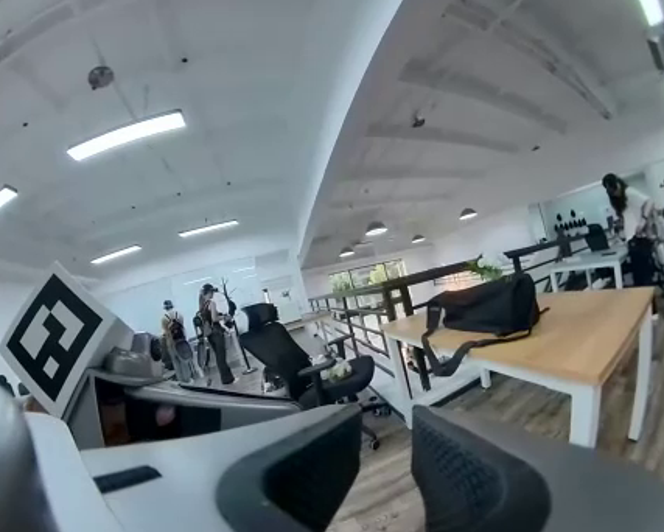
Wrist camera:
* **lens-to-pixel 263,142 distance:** 377 centimeters
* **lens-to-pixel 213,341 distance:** 375 centimeters
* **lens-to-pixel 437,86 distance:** 285 centimeters
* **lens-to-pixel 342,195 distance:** 578 centimeters
